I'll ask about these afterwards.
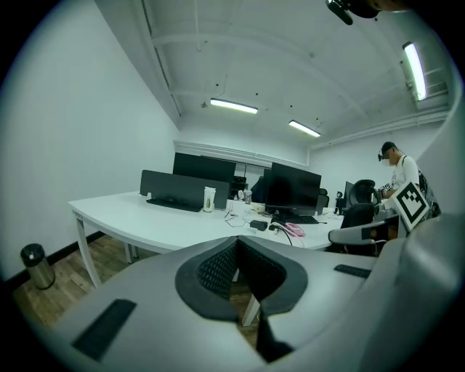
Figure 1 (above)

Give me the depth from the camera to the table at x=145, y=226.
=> 1.3ft
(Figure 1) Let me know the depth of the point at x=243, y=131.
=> 11.7ft
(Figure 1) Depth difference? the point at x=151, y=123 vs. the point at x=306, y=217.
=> 2.8ft
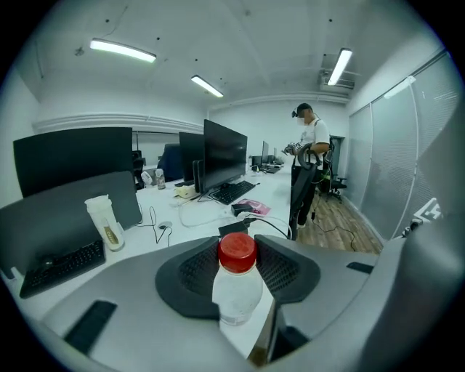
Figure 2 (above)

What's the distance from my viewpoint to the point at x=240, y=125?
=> 12.2ft
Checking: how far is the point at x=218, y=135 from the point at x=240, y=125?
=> 12.0ft
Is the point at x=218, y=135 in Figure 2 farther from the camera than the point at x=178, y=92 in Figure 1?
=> no
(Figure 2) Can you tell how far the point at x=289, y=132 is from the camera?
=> 10.0ft
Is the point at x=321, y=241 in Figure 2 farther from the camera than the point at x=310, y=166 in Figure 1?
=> no
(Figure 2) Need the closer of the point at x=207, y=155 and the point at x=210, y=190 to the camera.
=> the point at x=207, y=155
